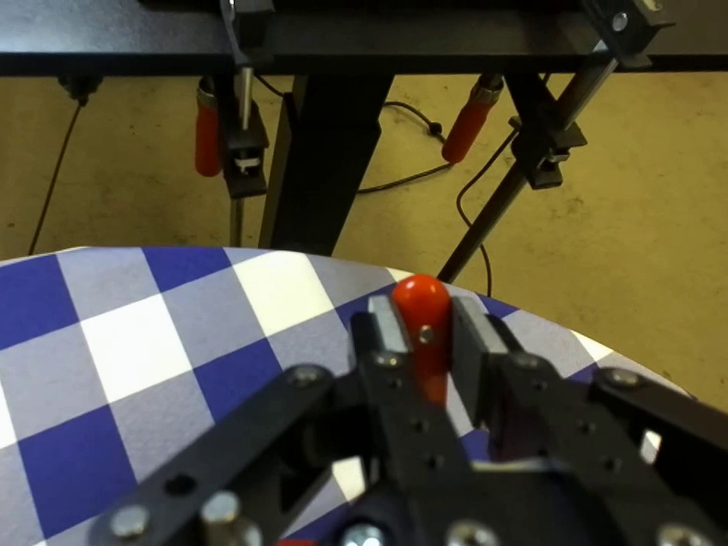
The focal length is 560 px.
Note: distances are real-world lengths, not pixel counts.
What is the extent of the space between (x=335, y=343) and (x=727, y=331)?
1.410 metres

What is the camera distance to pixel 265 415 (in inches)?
4.18

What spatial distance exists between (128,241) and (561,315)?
0.953 metres

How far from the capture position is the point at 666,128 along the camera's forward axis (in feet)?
5.562

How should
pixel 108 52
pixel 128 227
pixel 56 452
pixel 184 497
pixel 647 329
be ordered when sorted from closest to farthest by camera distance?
1. pixel 184 497
2. pixel 56 452
3. pixel 108 52
4. pixel 128 227
5. pixel 647 329

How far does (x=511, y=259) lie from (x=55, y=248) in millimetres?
986

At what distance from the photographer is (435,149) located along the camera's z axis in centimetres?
145.4

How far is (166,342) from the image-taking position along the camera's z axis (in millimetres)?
265

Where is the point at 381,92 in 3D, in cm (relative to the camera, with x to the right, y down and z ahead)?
(1.3, -14.8, 46.0)

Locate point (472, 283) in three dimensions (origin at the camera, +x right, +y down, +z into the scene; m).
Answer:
(0.240, 0.025, 1.273)

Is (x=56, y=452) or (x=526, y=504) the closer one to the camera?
(x=526, y=504)

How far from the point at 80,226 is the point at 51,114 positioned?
294mm

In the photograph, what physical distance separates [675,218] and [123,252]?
1567 millimetres

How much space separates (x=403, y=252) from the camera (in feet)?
4.215

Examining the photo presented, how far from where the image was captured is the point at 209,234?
1.116 m

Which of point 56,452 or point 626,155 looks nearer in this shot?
point 56,452

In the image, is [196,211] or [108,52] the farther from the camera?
[196,211]

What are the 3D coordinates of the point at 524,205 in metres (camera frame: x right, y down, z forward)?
(0.396, -0.167, 1.423)

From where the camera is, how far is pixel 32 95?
3.824 ft

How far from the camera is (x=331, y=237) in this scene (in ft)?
2.037

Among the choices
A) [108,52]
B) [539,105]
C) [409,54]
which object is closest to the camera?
[108,52]

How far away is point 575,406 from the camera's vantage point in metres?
0.109

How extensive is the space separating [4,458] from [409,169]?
1.255 metres
